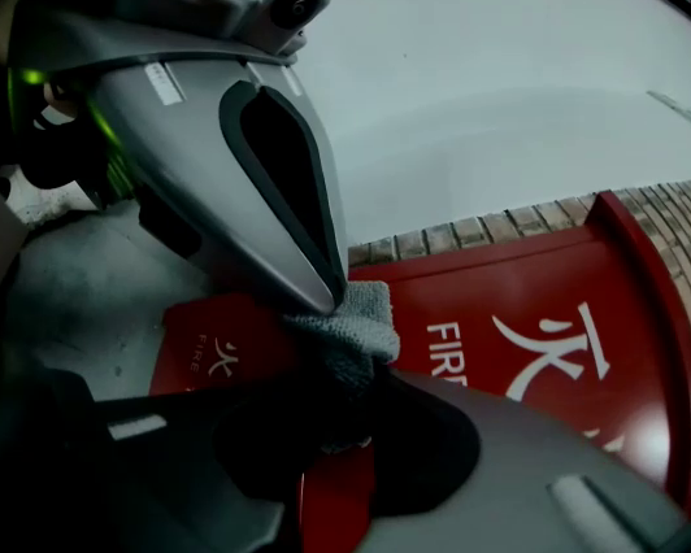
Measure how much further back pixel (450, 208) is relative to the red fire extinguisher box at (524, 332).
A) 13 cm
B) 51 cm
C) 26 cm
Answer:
C
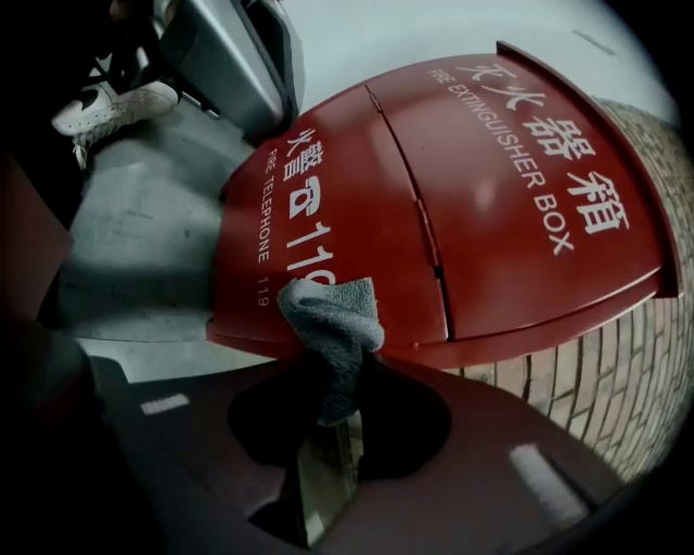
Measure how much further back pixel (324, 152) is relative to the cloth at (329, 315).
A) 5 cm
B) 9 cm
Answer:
A
